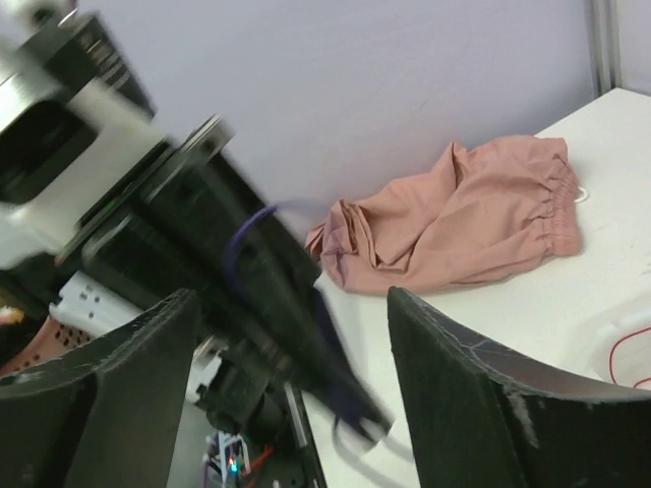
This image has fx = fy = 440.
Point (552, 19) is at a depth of 73.9 cm.
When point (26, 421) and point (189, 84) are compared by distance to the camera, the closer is point (26, 421).
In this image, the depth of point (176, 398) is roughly 11.9 cm.
